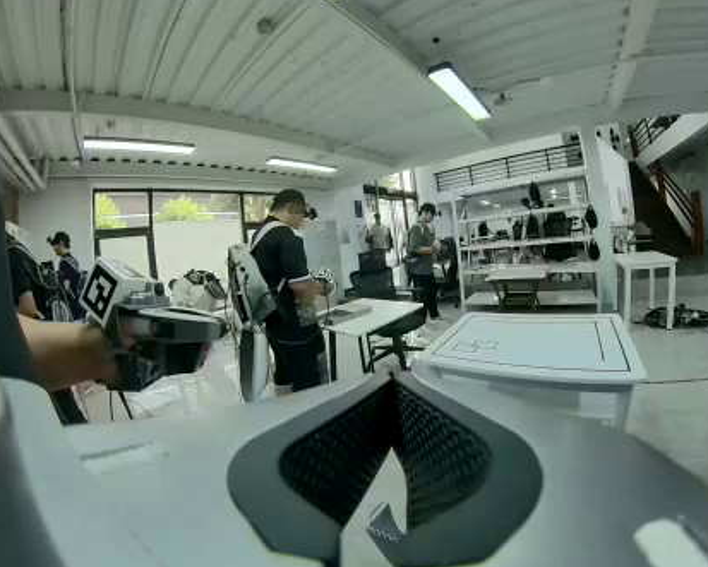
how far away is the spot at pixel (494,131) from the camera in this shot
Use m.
Around 3.278 metres.
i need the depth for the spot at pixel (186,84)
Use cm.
The camera is 181.6 centimetres from the spot at pixel (186,84).
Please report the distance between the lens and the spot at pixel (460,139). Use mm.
Estimated at 3665 millimetres.
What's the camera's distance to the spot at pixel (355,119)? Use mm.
The camera is 2928 millimetres from the spot at pixel (355,119).
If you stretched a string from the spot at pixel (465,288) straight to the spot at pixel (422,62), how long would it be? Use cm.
The distance is about 322.7 centimetres.
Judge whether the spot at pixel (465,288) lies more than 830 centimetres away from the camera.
nope
